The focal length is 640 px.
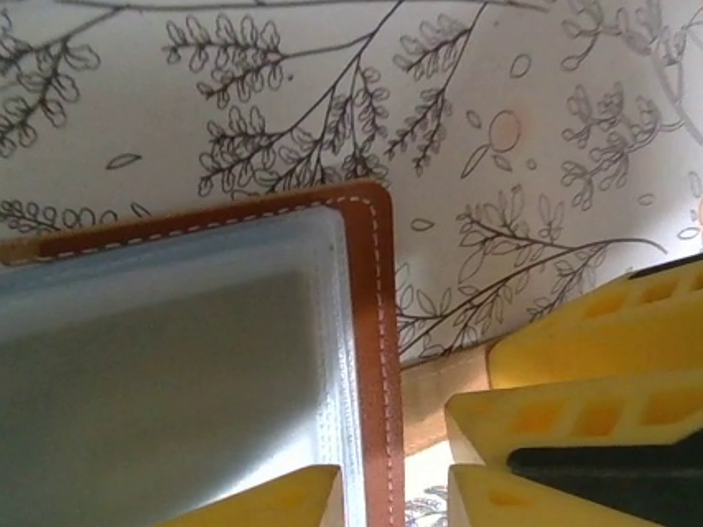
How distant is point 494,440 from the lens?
0.10 metres

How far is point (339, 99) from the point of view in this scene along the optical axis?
111 mm

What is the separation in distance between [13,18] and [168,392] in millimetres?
53

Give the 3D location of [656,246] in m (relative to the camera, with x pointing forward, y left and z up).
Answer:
(0.177, -0.086, 0.005)

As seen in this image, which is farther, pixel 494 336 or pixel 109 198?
pixel 494 336

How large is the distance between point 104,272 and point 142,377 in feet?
0.05

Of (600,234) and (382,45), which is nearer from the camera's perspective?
(382,45)

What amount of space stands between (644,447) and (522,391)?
3.4 centimetres

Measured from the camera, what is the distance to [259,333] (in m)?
0.10

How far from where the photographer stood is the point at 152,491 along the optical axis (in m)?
0.09

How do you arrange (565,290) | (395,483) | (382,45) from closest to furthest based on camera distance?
(382,45), (395,483), (565,290)

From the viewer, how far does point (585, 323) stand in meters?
0.13

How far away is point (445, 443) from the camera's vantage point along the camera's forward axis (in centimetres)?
14.9

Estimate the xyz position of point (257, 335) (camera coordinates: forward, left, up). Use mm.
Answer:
(98, 14, -11)

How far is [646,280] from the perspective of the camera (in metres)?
0.14

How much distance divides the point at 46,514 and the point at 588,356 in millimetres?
101

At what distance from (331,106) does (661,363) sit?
80 mm

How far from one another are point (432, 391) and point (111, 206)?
77mm

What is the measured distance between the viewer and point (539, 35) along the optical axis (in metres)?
0.13

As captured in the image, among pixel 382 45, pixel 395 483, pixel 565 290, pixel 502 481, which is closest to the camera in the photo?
pixel 502 481

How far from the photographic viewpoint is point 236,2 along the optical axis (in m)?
0.10

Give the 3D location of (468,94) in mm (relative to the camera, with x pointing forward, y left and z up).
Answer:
(127, -23, 34)

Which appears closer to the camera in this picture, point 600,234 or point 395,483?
point 395,483
